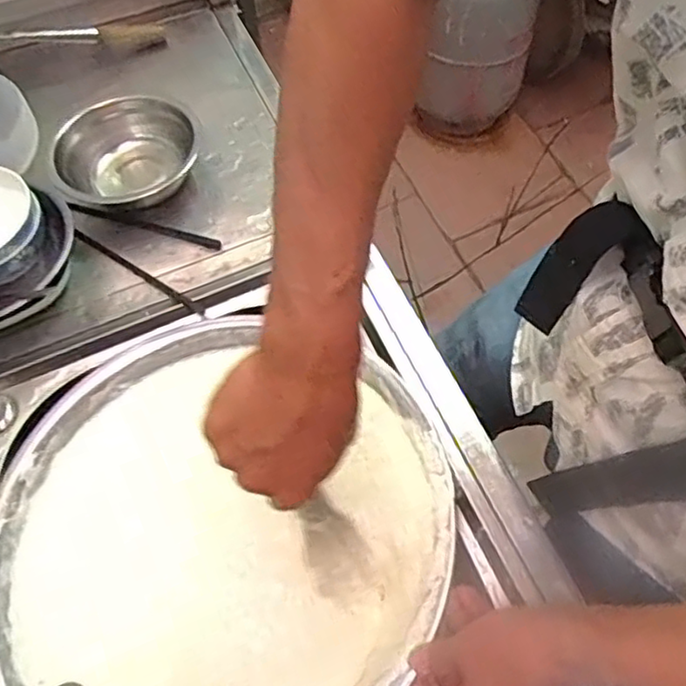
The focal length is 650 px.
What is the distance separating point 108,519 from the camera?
1.953 feet

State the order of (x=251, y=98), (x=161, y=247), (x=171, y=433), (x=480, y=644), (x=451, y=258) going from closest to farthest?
(x=480, y=644), (x=171, y=433), (x=161, y=247), (x=251, y=98), (x=451, y=258)

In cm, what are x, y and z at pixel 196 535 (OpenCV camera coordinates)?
(-11.8, 15.5, 58.9)

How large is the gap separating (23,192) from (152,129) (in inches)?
6.87

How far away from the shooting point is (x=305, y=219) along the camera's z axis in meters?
0.356

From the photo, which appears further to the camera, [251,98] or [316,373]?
[251,98]

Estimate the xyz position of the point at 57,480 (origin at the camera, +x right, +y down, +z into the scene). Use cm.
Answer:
(-23.6, 11.0, 60.4)

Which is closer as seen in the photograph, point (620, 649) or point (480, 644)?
point (620, 649)

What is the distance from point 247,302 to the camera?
67.3 centimetres

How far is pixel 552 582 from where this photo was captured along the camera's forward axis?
52.0cm

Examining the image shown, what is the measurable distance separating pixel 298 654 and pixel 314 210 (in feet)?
1.202

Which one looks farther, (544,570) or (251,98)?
(251,98)

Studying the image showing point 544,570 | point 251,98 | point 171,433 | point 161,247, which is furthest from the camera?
point 251,98

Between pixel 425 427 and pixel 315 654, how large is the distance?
7.61 inches

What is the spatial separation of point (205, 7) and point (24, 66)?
0.790 feet

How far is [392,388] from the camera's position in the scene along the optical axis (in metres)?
0.595

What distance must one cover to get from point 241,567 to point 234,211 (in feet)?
1.150

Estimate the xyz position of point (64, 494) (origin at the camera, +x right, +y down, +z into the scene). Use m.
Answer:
(-0.229, 0.121, 0.602)

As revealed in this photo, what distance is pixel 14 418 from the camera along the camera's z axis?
0.636 meters

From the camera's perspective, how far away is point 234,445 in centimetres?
40.3

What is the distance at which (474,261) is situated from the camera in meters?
1.567

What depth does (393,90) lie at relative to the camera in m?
0.338

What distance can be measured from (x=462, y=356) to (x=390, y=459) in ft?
0.702
